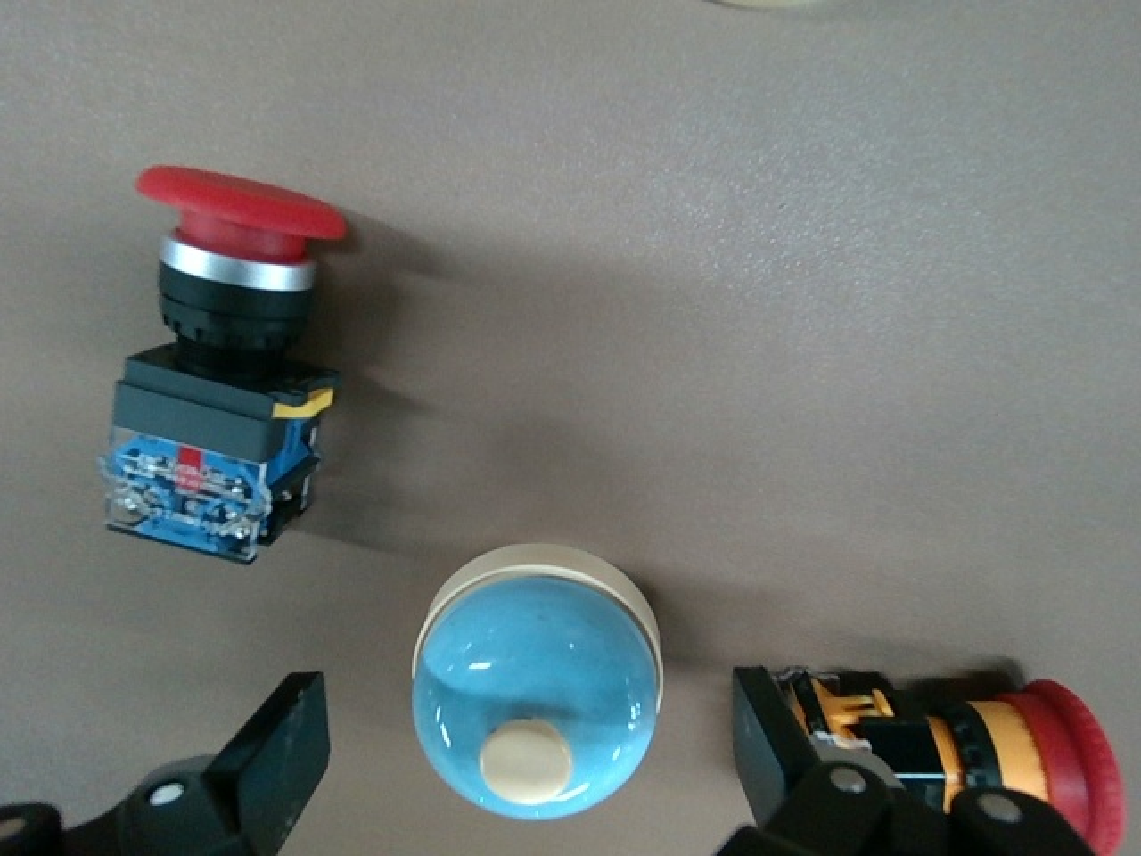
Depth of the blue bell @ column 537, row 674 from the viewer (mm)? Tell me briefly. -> The distance between the lens and the blue bell @ column 537, row 674 is 149 millimetres.
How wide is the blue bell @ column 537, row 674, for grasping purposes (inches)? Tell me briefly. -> For the blue bell @ column 537, row 674, the width is 2.3 inches.
